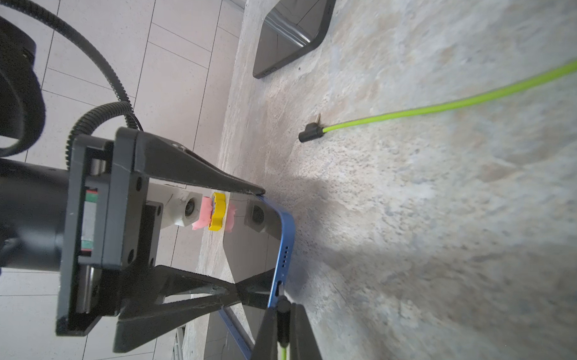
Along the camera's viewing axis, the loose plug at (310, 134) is 151 mm out.
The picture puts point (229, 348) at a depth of 196 mm.
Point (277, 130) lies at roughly 219 mm from the camera.
